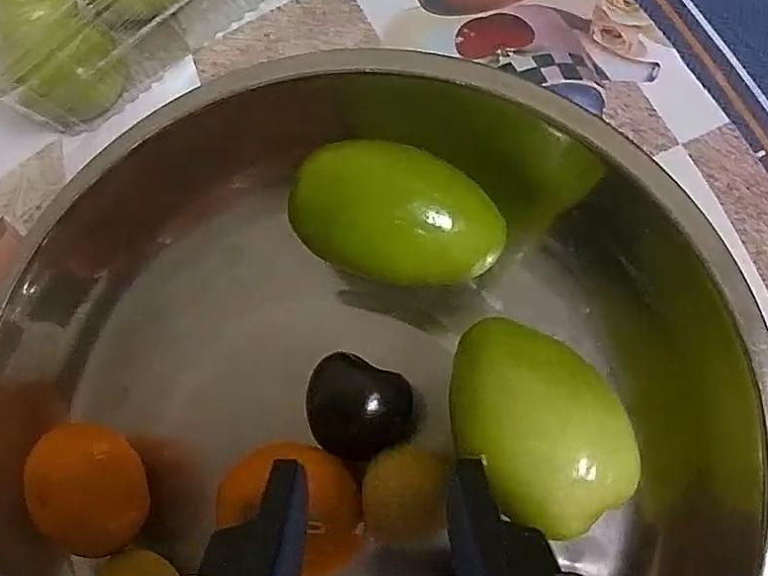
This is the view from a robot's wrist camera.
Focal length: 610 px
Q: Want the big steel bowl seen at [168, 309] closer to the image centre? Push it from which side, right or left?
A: left
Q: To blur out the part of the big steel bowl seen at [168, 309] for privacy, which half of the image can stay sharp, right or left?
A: right
